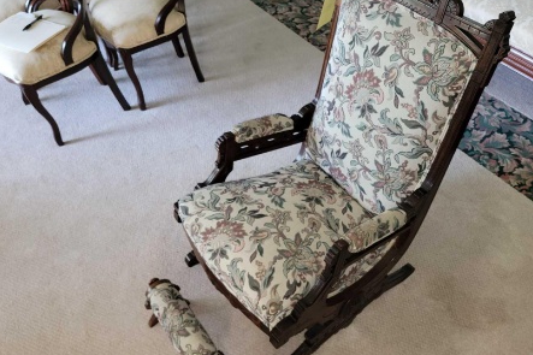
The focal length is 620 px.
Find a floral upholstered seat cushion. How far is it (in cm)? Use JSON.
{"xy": [272, 235], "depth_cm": 144.7}
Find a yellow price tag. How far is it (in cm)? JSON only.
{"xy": [327, 7], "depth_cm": 154.6}
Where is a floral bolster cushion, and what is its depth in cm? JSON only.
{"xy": [181, 324], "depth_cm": 153.9}
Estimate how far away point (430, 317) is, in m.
1.757
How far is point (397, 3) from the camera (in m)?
1.381
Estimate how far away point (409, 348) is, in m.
1.689
